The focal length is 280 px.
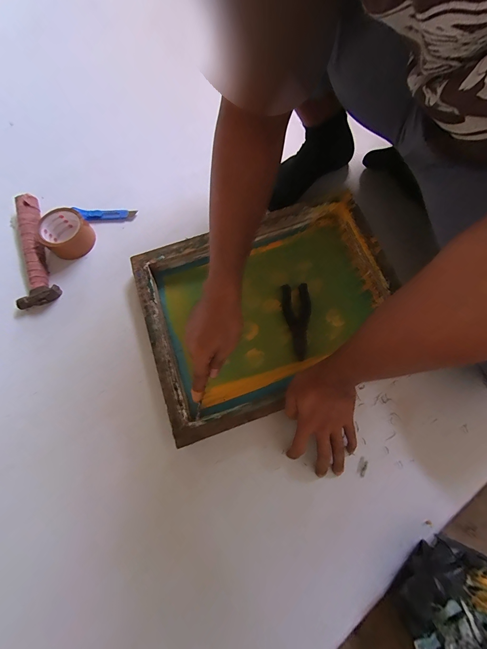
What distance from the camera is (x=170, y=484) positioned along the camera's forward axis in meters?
0.463

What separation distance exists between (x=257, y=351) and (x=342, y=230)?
304mm

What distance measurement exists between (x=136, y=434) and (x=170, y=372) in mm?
130

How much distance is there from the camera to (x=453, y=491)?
1.450 ft

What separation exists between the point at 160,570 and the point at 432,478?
0.441 metres

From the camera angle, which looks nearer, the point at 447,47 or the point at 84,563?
the point at 447,47

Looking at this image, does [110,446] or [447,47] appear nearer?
[447,47]

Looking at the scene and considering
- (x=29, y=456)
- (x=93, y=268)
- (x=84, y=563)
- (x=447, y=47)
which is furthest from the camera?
(x=93, y=268)

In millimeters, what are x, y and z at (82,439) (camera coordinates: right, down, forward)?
(-272, 194, 471)

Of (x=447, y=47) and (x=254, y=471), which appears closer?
(x=447, y=47)

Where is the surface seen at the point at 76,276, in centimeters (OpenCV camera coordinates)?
(-34.2, -9.9, 57.2)

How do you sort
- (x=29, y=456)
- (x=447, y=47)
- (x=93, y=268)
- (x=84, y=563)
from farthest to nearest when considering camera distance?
1. (x=93, y=268)
2. (x=29, y=456)
3. (x=84, y=563)
4. (x=447, y=47)

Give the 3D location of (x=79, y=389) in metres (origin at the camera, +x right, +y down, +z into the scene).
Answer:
(-0.295, 0.118, 0.502)

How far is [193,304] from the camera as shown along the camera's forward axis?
1.791 feet

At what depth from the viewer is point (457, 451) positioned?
0.456 meters

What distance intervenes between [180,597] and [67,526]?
0.654ft

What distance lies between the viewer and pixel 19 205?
1.935 feet

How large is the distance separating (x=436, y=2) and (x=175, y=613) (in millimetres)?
682

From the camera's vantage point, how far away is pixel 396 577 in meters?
0.413

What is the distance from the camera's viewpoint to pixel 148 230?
2.045 ft

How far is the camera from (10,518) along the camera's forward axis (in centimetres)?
42.8

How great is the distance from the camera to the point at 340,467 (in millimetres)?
444

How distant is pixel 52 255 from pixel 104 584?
1.921ft
